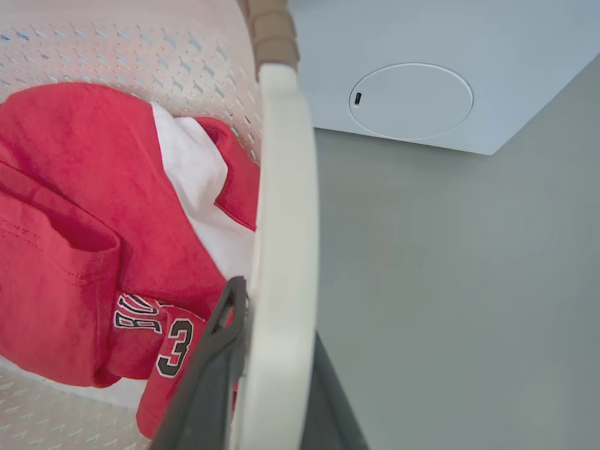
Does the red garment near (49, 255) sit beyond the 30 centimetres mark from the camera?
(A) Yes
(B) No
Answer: B
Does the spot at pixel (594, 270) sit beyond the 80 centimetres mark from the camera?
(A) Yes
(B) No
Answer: B
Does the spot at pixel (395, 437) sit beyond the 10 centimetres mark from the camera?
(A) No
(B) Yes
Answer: B
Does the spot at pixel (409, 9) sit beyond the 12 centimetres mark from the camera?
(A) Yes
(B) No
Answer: A
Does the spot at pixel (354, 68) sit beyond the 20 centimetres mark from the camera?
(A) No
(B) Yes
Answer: B
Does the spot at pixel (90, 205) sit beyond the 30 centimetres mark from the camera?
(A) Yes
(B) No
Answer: B
